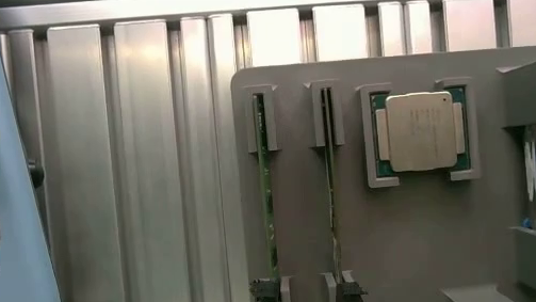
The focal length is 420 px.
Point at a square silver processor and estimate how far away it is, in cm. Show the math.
Pixel: (422, 137)
Endpoints: (418, 93), (424, 170)
Apparent size = √((424 - 418)² + (170 - 93)²) = 77 px
Real size ≈ 4.3 cm
Distance = focal length × real size / apparent size = 420 × 4.3 / 77 = 23.5 cm
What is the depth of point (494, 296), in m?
0.242
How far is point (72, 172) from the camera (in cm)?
24.8
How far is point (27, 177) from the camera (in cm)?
21.2
